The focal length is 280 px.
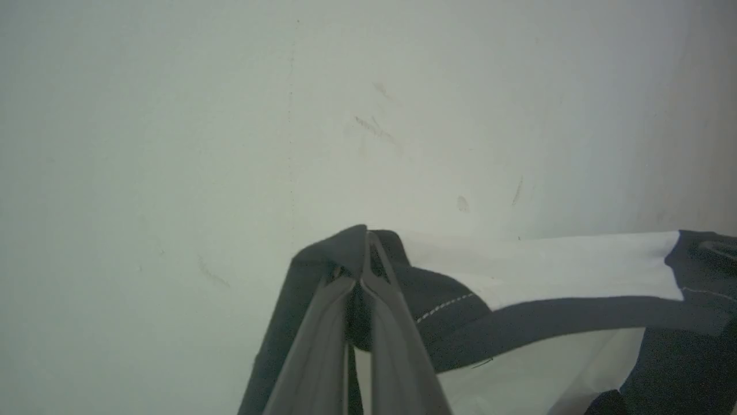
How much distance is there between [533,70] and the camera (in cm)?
21.6

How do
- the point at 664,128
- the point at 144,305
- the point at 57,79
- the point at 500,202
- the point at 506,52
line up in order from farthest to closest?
1. the point at 664,128
2. the point at 500,202
3. the point at 506,52
4. the point at 144,305
5. the point at 57,79

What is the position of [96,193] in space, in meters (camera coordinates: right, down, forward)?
(-0.153, -0.004, 0.157)

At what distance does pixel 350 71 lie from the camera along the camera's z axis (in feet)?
0.587

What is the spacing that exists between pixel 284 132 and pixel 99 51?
0.101 metres

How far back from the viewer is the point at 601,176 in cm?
26.9

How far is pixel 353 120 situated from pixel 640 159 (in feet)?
1.009

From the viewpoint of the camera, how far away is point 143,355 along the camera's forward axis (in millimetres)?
193

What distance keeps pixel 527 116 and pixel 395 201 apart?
5.08 inches

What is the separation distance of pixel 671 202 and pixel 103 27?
538mm

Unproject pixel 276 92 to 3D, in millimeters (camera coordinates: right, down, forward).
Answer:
(-54, -65, 170)

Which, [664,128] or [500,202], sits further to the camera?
[664,128]

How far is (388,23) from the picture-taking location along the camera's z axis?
0.190 m

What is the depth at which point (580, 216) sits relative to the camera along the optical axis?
0.277 meters

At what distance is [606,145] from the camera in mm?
261

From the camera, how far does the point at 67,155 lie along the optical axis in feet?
0.485

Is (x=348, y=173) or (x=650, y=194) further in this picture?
(x=650, y=194)
